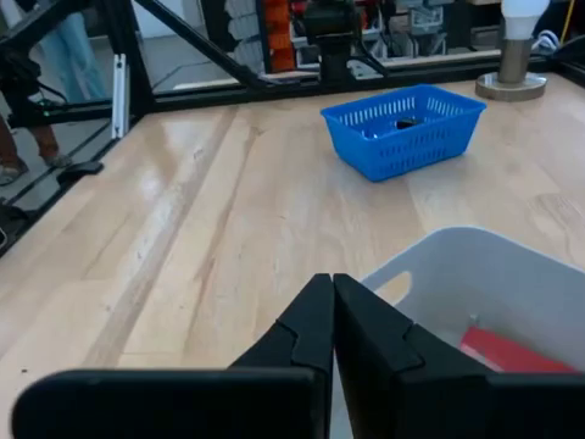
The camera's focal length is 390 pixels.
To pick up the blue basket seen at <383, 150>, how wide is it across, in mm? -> 162 mm
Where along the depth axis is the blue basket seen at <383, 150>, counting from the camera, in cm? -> 40.1 cm
